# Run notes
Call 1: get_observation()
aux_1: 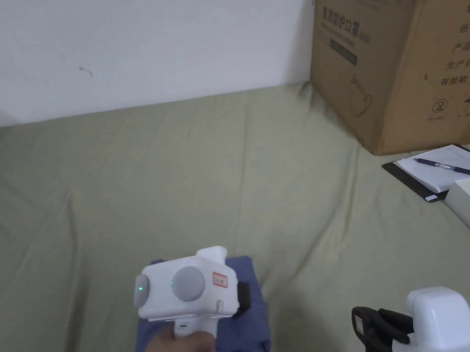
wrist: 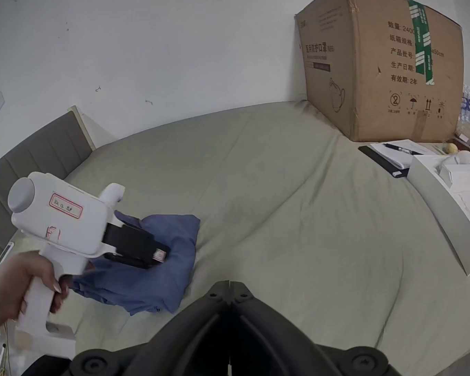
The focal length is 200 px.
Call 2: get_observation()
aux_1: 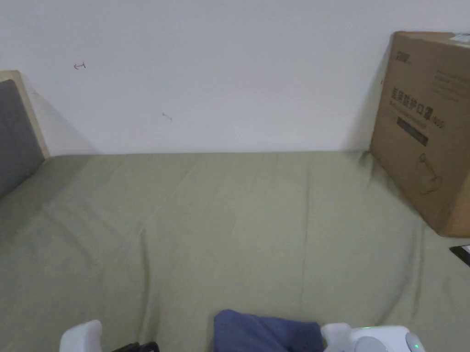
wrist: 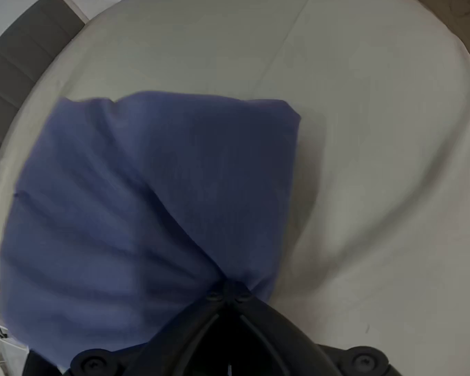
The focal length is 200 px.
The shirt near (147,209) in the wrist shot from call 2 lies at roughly 0.100 m from the camera.
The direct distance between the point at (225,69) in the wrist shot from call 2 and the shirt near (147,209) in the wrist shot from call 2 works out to 0.119 m.
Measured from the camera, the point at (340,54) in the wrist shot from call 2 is 0.121 m away.
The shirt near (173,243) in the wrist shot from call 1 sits 0.292 m from the camera.
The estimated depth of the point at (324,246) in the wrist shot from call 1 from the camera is 0.280 m.
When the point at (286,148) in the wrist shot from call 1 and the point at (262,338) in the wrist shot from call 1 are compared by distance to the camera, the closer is the point at (262,338) in the wrist shot from call 1.
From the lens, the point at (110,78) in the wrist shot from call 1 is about 0.959 m away.
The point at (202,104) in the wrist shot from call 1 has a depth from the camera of 1.087 m.
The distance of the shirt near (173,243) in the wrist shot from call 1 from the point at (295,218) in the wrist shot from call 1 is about 0.213 m.
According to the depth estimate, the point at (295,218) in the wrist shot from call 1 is 0.338 m from the camera.
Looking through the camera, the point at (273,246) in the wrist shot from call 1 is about 0.299 m away.
